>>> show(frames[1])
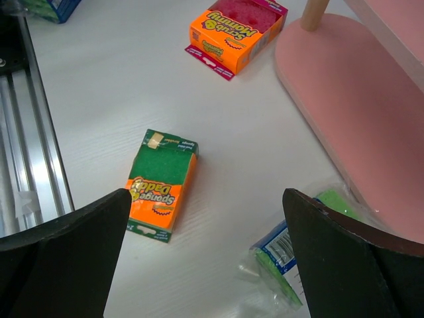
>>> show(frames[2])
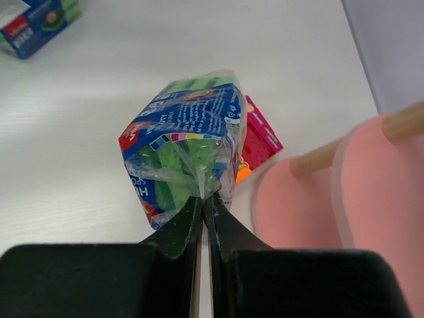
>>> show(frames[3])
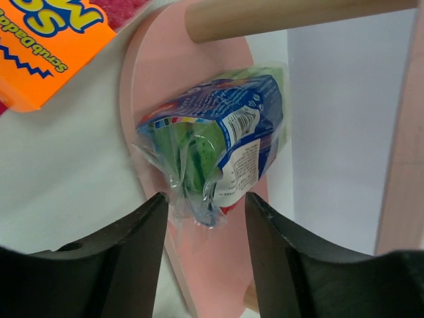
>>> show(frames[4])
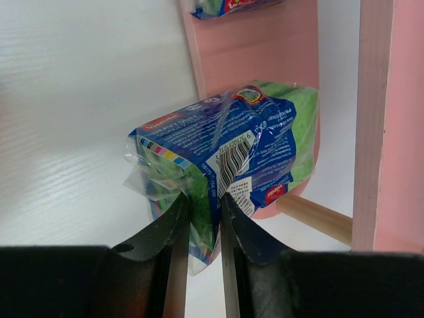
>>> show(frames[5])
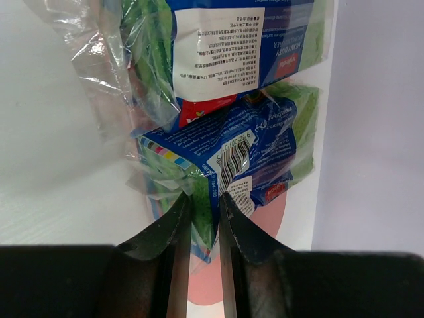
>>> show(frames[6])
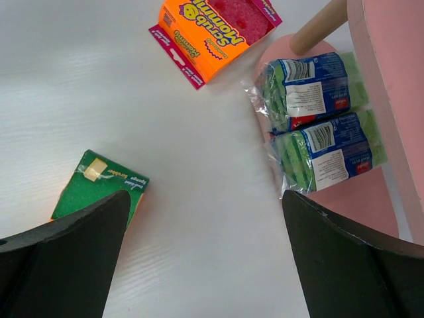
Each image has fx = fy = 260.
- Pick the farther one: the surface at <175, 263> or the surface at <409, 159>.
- The surface at <175, 263>.
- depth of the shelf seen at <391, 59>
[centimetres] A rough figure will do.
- 19 cm.
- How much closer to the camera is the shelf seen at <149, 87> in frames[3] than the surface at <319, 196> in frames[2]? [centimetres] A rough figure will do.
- 23 cm.
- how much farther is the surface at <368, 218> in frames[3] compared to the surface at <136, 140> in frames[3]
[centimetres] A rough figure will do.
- 32 cm.
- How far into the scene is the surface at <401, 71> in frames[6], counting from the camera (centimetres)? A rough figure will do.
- 20 cm.
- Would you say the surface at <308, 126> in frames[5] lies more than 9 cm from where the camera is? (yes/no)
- Yes.
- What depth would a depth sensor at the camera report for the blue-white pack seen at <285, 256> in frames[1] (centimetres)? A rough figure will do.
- 27 cm.
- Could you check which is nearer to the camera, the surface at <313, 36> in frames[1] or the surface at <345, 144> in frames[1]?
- The surface at <345, 144> in frames[1].
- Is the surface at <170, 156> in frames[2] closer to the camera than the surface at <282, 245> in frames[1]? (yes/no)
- Yes.
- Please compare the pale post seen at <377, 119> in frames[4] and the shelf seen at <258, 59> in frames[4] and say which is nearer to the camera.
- The pale post.
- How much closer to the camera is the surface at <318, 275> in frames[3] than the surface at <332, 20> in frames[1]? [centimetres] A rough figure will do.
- 38 cm.
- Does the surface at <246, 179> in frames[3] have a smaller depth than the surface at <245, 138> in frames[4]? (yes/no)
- No.
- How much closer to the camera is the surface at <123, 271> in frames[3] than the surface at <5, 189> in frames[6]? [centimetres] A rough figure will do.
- 20 cm.
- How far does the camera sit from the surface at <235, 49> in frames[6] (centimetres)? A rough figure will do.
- 33 cm.
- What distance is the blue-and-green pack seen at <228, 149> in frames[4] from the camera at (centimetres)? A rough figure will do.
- 12 cm.
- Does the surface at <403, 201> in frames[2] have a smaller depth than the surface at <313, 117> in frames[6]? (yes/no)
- Yes.
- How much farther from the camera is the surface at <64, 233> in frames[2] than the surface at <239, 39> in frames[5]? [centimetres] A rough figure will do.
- 21 cm.
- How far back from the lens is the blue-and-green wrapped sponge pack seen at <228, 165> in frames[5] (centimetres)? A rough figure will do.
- 12 cm.
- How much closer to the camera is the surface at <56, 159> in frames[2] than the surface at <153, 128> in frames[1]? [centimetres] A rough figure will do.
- 5 cm.
